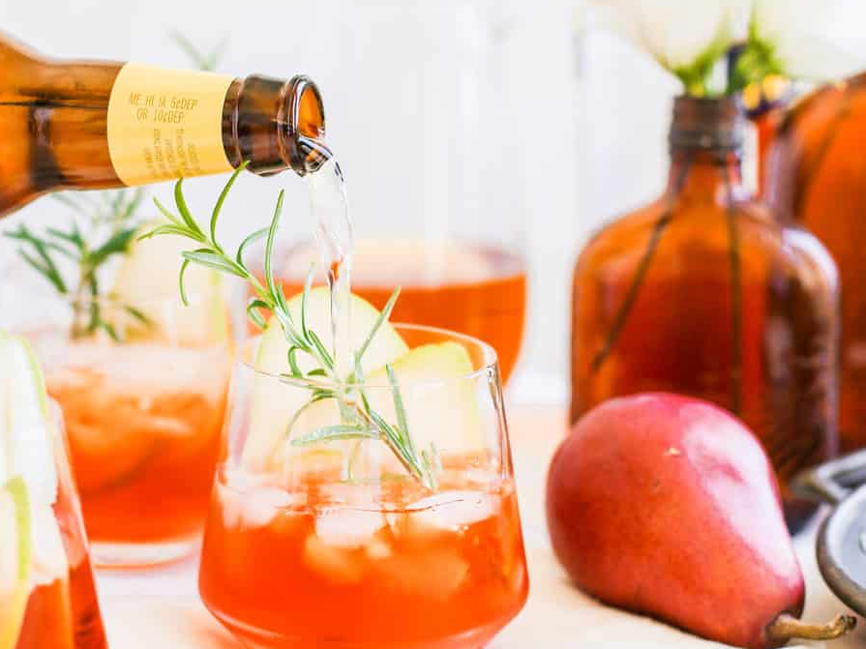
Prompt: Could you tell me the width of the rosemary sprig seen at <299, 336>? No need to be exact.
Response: 4 centimetres.

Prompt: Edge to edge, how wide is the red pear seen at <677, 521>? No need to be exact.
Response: 7 centimetres.

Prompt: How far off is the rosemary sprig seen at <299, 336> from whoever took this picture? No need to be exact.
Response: 75 centimetres.

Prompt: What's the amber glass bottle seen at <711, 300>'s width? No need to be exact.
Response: 9 centimetres.

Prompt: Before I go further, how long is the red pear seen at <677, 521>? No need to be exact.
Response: 10 centimetres.

